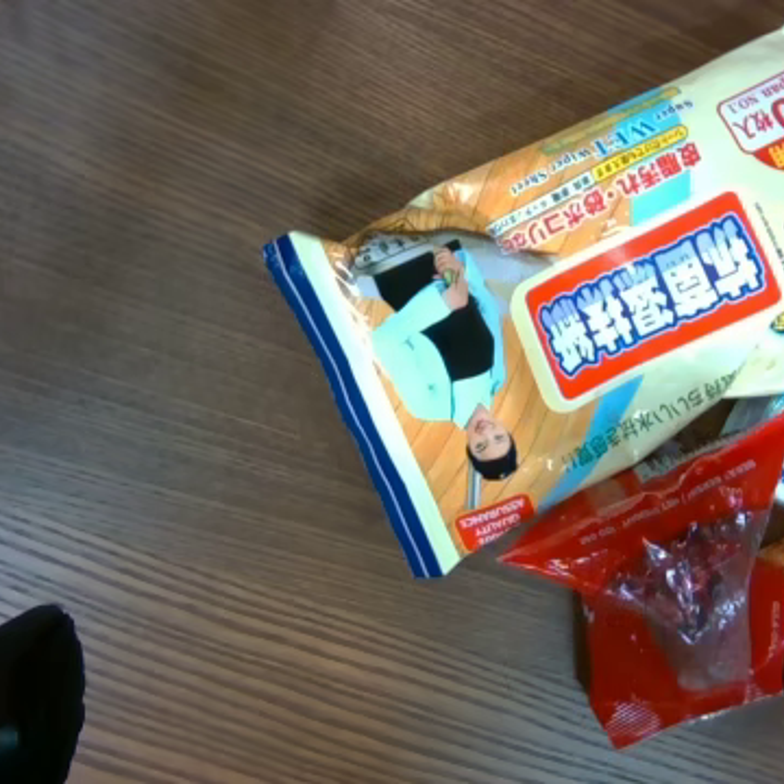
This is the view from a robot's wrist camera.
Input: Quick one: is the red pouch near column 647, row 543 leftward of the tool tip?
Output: no
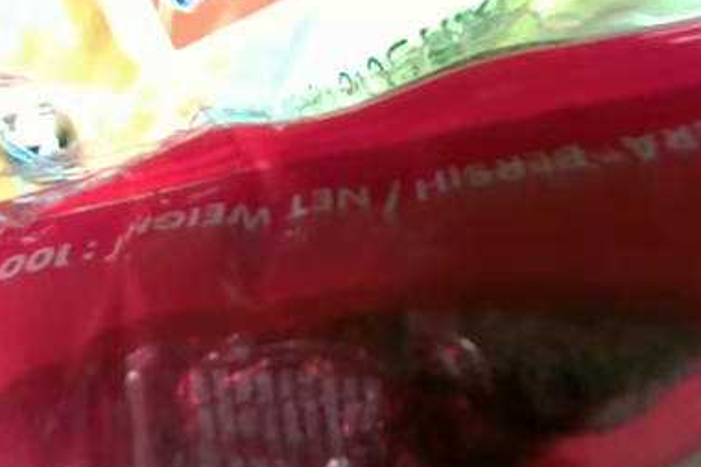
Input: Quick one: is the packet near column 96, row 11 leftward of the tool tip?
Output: yes
